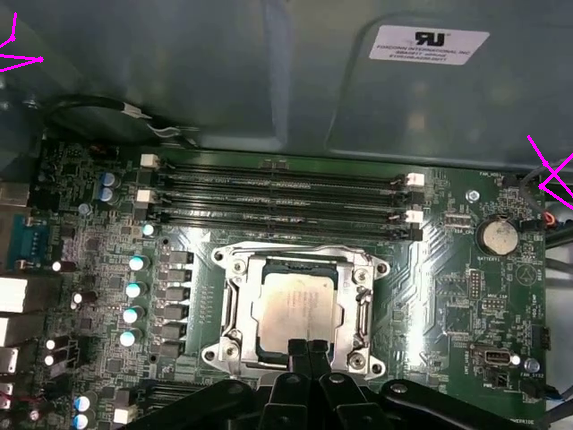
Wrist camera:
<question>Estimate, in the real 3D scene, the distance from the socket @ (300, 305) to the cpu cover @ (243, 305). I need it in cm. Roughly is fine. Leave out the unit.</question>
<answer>3</answer>
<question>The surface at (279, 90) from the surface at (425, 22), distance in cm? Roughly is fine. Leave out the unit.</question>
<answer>6</answer>
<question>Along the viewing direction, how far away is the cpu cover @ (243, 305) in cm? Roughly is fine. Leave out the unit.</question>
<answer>20</answer>
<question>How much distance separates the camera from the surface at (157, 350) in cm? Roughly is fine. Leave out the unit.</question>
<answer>20</answer>
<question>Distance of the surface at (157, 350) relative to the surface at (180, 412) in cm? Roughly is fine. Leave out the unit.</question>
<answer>12</answer>
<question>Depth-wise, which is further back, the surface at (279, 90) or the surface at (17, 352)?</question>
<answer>surface at (17, 352)</answer>
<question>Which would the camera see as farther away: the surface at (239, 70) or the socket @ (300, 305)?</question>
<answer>socket @ (300, 305)</answer>
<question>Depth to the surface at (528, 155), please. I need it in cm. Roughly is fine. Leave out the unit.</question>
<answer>19</answer>
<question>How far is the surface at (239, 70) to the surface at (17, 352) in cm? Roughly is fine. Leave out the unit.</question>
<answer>18</answer>
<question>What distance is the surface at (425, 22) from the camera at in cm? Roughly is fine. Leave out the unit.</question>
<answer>9</answer>
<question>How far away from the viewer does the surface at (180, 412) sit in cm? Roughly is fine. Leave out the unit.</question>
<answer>9</answer>
